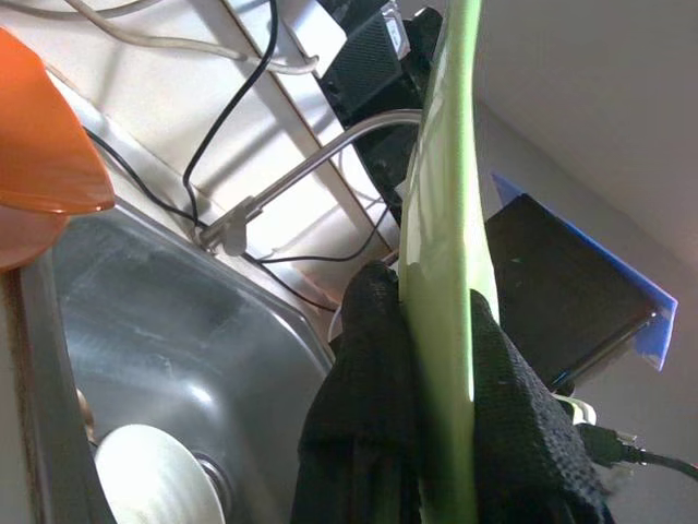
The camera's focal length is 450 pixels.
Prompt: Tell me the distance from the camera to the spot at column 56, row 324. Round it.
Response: 0.26 metres

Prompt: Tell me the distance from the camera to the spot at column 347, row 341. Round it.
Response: 0.07 metres

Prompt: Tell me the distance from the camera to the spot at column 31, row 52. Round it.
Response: 0.30 metres

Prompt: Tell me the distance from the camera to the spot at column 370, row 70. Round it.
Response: 0.66 metres

